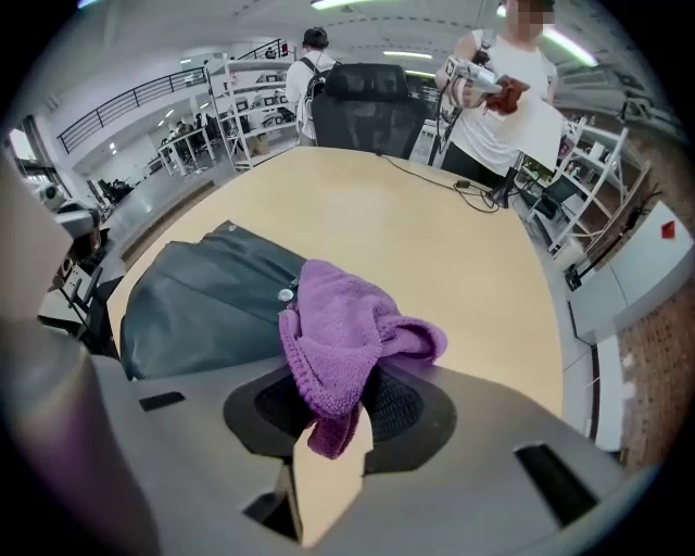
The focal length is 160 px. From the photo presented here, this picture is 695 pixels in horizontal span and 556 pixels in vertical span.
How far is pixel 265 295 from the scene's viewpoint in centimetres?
19.4

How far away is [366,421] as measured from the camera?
140 millimetres

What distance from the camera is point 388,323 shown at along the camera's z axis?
0.097 meters

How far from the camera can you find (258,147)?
7.372ft

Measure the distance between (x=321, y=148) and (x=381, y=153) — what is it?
0.279 m

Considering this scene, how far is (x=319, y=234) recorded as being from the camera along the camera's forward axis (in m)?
0.298

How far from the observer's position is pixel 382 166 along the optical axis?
20.18 inches

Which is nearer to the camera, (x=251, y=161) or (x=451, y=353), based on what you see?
(x=451, y=353)

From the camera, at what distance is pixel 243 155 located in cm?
225.5

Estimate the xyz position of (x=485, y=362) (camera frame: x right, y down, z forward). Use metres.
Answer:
(0.189, 0.118, 0.164)

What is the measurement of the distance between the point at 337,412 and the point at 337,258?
21.9cm

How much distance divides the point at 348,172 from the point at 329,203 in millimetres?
203

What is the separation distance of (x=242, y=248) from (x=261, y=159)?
315.0 centimetres

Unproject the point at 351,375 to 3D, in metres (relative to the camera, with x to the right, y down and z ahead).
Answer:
(0.003, 0.048, 0.070)

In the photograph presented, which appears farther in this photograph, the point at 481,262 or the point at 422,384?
the point at 481,262

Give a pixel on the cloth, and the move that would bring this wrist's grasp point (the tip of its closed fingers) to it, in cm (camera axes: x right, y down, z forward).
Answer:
(341, 326), offset (0.5, -2.0, -0.7)

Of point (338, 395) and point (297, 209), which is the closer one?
point (338, 395)

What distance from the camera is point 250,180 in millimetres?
467

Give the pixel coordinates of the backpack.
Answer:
(206,305)
